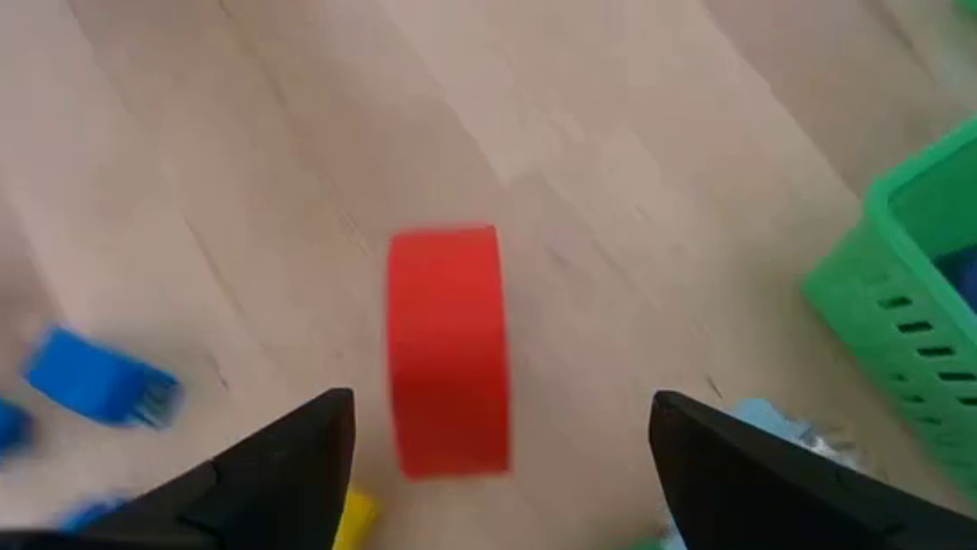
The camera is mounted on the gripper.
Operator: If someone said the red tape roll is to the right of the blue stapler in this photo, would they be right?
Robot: yes
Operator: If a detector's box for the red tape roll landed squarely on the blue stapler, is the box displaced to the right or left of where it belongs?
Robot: left
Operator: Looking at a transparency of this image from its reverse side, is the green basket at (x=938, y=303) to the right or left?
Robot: left
